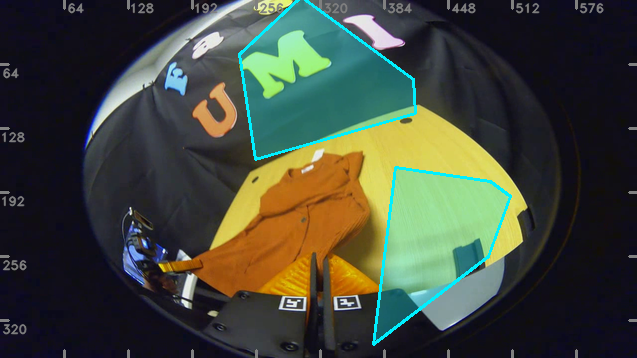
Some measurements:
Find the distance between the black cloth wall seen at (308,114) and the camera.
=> about 70.5 cm
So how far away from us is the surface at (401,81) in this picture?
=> about 52.9 cm
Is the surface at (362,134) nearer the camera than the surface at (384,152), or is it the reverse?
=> the surface at (384,152)
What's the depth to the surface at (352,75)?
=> about 54.0 cm
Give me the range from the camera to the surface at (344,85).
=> about 58.1 cm
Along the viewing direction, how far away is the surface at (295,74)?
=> about 55.2 cm
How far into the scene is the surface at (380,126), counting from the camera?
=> about 62.1 cm
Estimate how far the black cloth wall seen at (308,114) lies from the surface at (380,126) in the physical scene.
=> about 33.9 cm
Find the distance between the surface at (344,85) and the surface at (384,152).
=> about 39.9 cm
